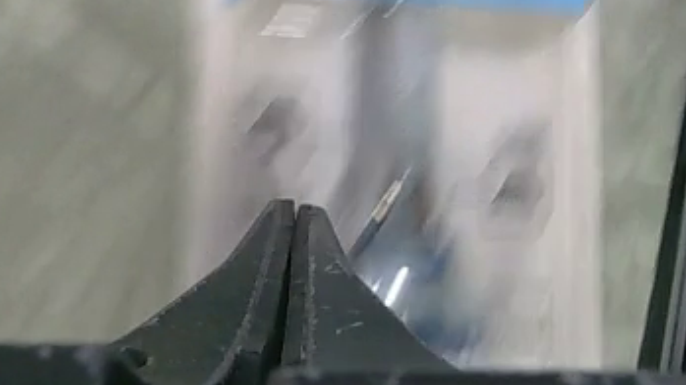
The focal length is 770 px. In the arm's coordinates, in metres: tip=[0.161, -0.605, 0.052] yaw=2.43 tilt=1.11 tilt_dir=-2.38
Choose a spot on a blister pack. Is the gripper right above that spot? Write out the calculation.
Blister pack: at (392, 48)
Spot straight below the gripper: (276, 236)
Error right in the image ≈ 0.026 m
Error up in the image ≈ 0.048 m
Image right, in the arm's axes = (cos(yaw), sin(yaw)) = (cos(2.43), sin(2.43)) = (-0.757, 0.653)
Image up, in the arm's axes = (-sin(yaw), cos(yaw)) = (-0.653, -0.757)
Move = error right × image right + error up × image up = 0.026 × (-0.757, 0.653) + 0.048 × (-0.653, -0.757) = (-0.051, -0.019) m
New position = tip + move = (0.161, -0.605) + (-0.051, -0.019) = (0.110, -0.624) m
Distance to move = √((-0.051)² + (-0.019)²) = 0.054 m
Lined up (within 0.02 m)? 0.054 ≥ 0.02, so no
